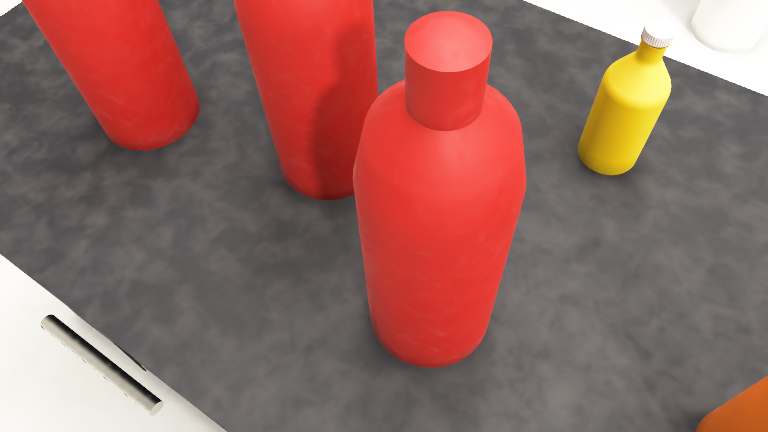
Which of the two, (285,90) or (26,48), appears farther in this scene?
(26,48)

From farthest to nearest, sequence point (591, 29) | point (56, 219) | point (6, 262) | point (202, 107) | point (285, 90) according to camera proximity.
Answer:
1. point (6, 262)
2. point (591, 29)
3. point (202, 107)
4. point (56, 219)
5. point (285, 90)

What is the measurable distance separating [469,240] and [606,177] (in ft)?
1.840

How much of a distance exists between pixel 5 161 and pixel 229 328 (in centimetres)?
55.7

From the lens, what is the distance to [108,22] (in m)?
0.901

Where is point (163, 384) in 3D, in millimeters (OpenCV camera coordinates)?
(-647, 494, 1828)

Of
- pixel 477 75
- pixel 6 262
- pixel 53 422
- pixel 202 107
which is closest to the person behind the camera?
pixel 477 75

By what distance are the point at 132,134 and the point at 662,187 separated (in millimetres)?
916

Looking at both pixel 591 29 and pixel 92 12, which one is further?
pixel 591 29

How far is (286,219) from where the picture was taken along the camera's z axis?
104.0 cm

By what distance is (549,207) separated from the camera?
1.036m

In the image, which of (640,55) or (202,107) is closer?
(640,55)

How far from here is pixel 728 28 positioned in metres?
2.381

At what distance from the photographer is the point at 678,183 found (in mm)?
1053

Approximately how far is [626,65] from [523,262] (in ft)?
1.084

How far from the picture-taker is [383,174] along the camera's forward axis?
1.854 feet

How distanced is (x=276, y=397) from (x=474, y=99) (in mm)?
557

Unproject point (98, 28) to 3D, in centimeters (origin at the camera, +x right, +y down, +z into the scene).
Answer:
(-41.3, -27.1, 90.1)

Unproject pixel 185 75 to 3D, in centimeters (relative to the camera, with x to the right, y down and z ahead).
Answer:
(-35.2, -24.9, 110.4)

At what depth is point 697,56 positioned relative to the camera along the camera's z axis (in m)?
2.463

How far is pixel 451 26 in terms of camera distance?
1.575 ft

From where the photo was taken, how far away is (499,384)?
881 mm

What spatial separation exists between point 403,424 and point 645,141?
1.930 ft
